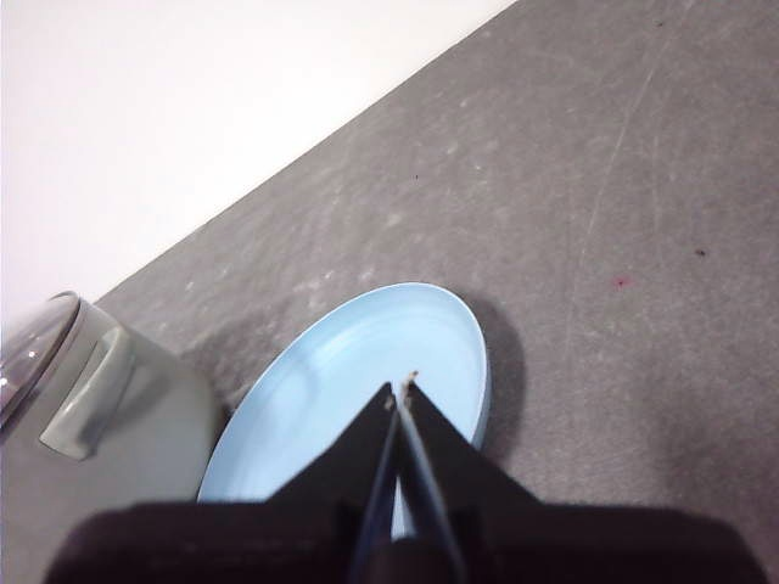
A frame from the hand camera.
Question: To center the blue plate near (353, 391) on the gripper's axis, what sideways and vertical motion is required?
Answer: Go 1.1 inches left and 4.5 inches down.

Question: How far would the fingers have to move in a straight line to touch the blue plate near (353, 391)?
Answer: Distance is 8.6 inches.

